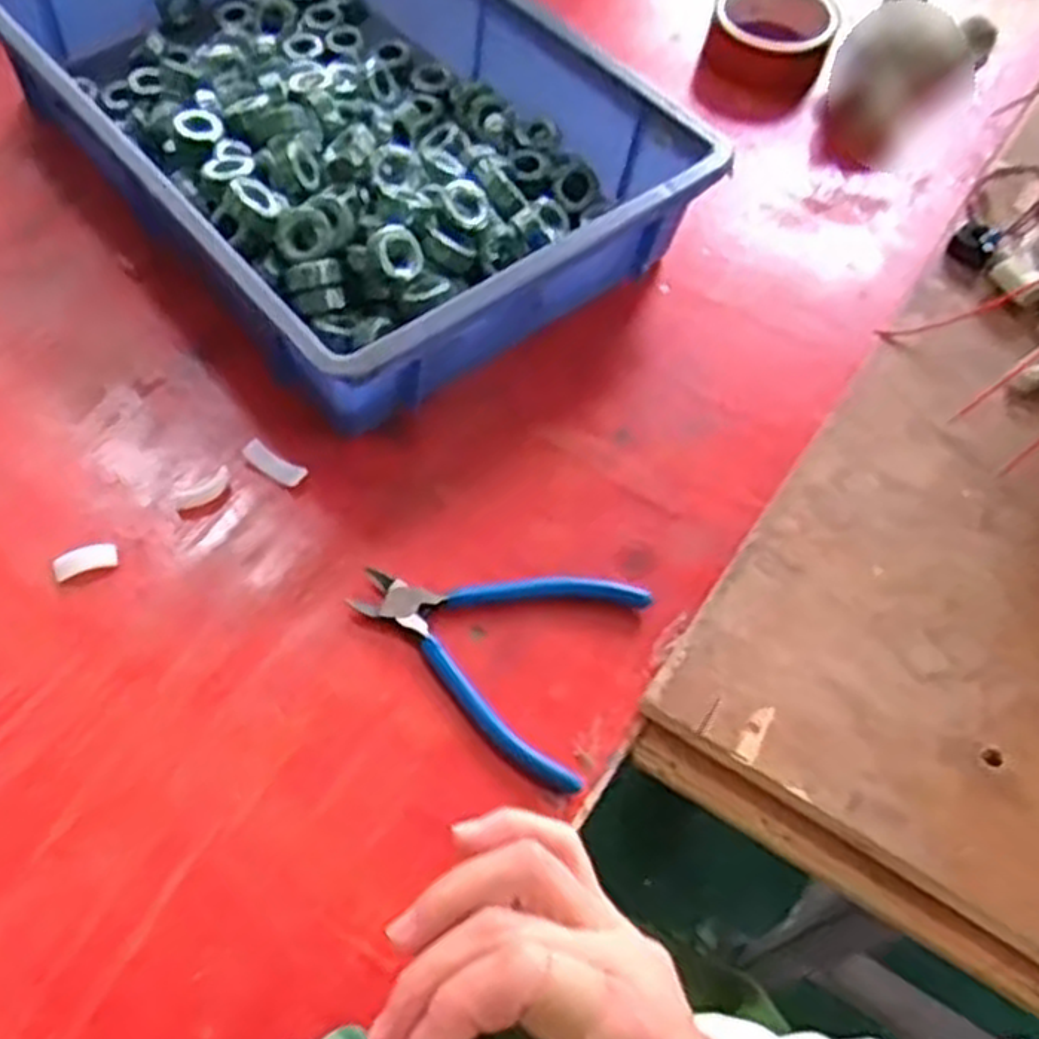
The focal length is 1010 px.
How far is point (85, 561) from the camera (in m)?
0.544
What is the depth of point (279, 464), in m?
0.574
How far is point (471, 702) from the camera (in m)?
0.515
